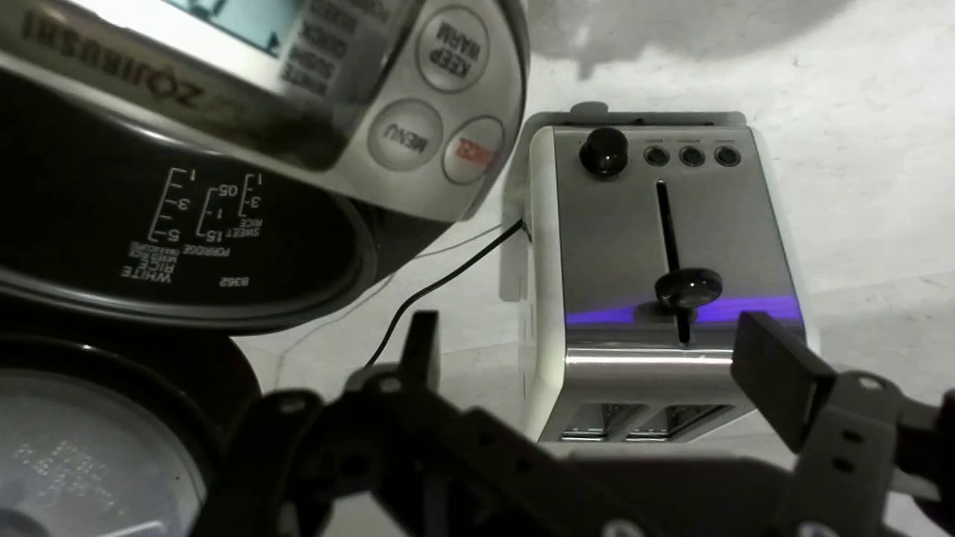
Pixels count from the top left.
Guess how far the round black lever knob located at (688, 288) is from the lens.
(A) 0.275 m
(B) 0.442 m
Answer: (A) 0.275 m
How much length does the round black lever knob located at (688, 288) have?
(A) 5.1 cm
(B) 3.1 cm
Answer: (B) 3.1 cm
